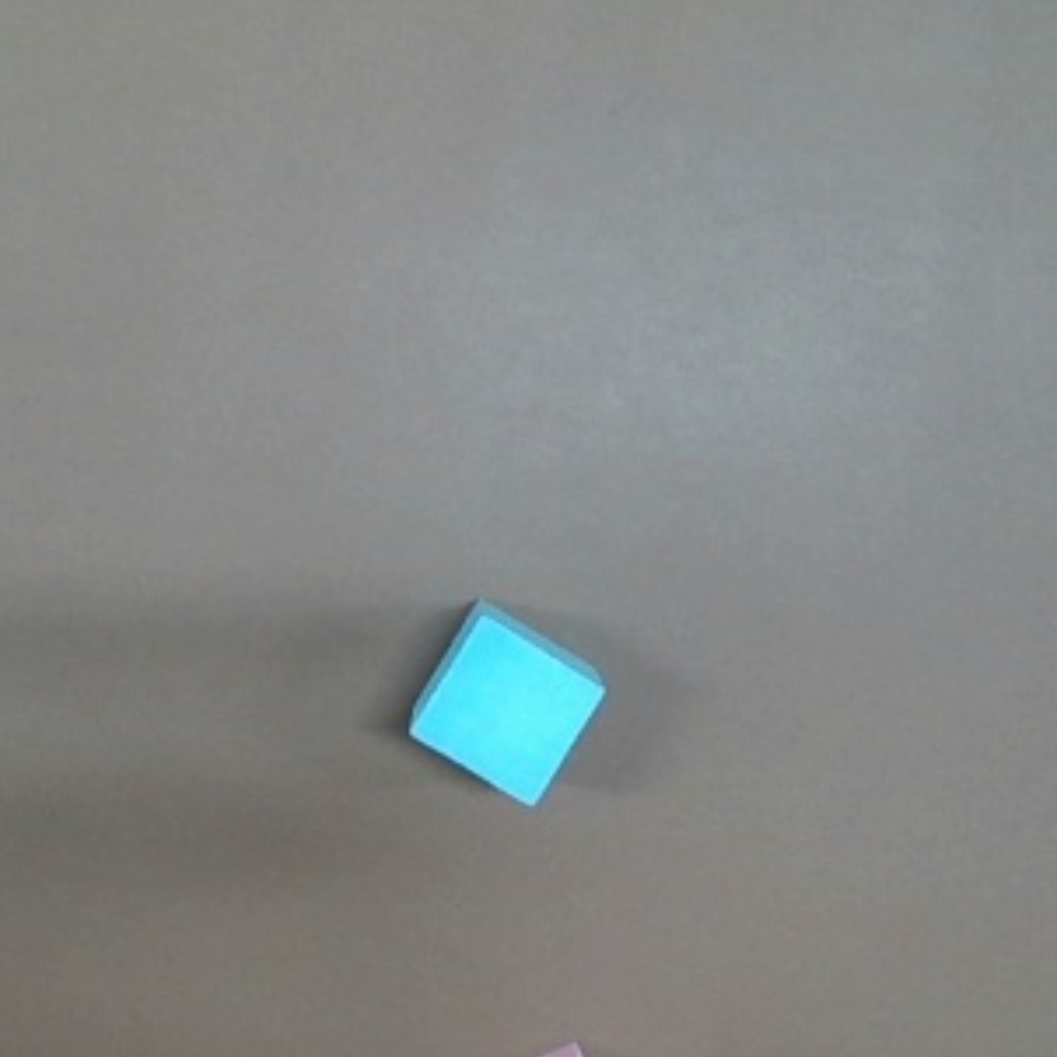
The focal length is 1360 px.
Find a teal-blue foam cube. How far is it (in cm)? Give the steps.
Position in the image: (512, 701)
Edge pixels: (442, 665), (571, 742)
Span in pixels = √((571 − 442)² + (742 − 665)²) = 150 px
True span ≈ 6.2 cm
Distance from the camera = focal length × true span ÷ span in pixels = 1360 × 6.2 ÷ 150 = 56.2 cm
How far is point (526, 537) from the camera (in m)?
0.604
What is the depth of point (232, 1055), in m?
0.640
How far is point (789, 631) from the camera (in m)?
0.609
